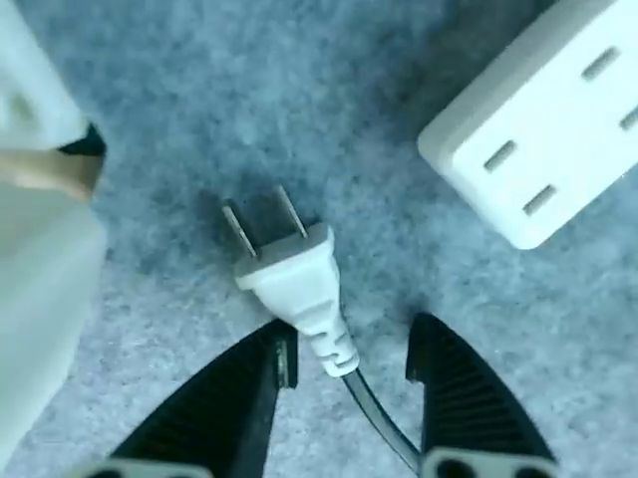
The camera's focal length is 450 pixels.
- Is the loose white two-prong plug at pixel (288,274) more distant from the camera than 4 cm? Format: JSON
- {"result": true}
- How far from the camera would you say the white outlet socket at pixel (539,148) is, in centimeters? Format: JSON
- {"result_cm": 8.2}
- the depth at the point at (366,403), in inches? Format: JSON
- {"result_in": 5.0}
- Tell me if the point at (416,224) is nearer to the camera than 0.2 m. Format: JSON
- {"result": true}
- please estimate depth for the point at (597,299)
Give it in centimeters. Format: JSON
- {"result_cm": 11.9}
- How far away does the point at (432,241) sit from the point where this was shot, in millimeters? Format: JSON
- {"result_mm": 111}
